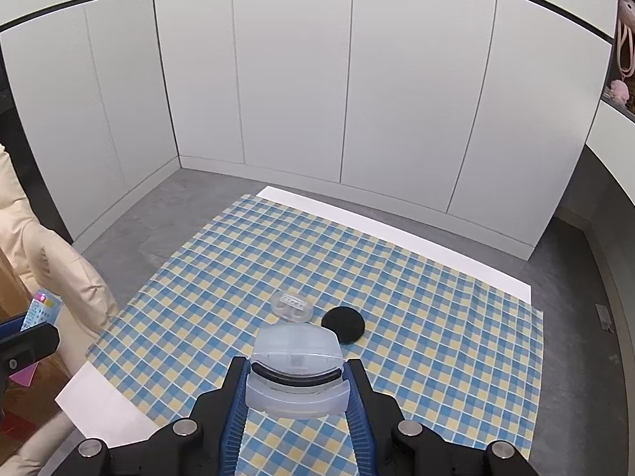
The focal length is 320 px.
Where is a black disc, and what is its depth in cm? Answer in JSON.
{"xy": [344, 321], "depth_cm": 40.6}
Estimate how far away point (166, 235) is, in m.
1.246
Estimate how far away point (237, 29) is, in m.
0.947
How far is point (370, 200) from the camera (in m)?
1.316
